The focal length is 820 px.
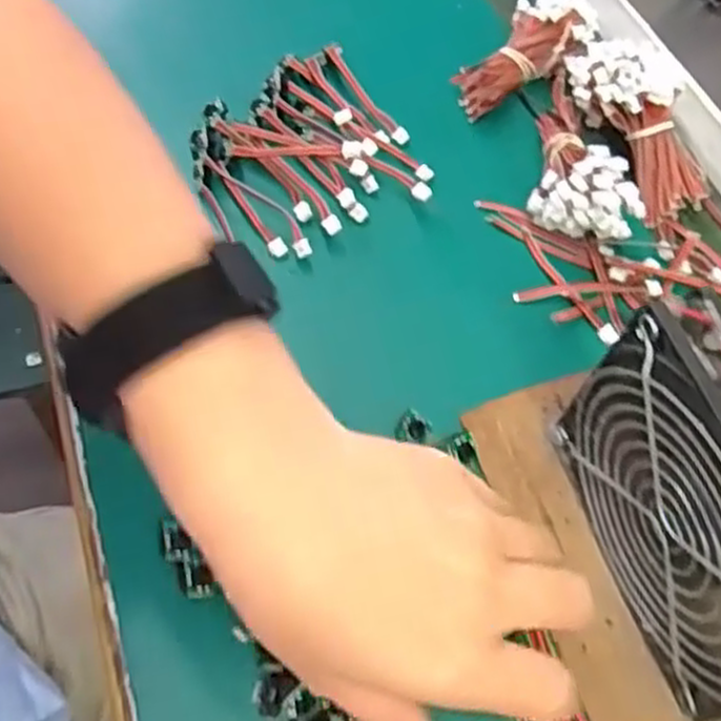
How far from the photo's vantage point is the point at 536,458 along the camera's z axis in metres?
0.378

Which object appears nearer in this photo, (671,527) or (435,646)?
(435,646)

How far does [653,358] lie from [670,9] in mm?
374

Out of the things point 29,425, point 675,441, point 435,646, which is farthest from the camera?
point 29,425

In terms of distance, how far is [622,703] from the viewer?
0.341m

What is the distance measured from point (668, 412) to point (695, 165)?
209 mm

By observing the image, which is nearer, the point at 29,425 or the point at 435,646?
the point at 435,646

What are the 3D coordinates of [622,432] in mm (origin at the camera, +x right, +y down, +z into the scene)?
(98, 24, 315)

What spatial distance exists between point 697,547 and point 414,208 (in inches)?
8.49

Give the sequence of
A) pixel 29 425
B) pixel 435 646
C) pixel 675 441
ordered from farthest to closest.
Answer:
pixel 29 425 > pixel 675 441 > pixel 435 646

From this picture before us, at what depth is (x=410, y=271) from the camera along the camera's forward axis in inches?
16.41

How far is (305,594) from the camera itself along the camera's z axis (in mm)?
240

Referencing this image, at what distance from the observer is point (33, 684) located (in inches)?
17.68

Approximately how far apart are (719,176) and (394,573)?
1.058 ft

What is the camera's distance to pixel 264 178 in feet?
1.389

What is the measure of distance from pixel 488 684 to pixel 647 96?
0.994 feet

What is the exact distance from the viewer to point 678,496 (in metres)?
0.296

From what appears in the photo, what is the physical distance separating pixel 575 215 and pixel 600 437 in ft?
0.375

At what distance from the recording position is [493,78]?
45.1cm

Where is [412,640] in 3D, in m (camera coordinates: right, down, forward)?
(0.015, 0.075, 0.248)

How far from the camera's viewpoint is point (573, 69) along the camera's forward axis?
43.8 centimetres

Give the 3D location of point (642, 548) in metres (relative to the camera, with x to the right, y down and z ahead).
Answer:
(0.107, 0.067, 0.328)
